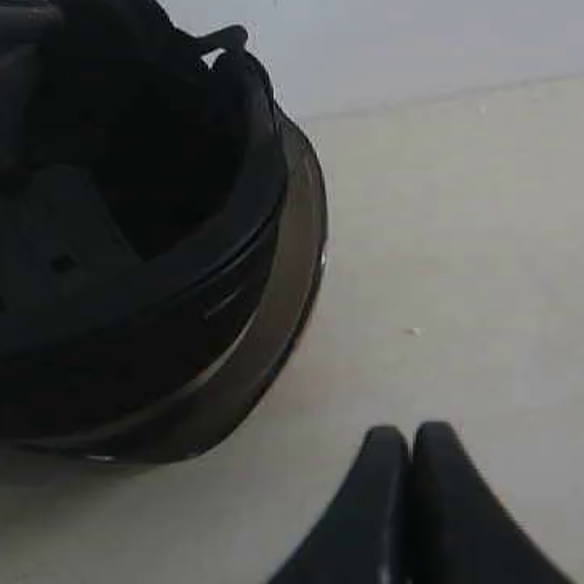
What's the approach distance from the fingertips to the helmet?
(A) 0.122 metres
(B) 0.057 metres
(A)
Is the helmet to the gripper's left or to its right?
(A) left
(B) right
(A)
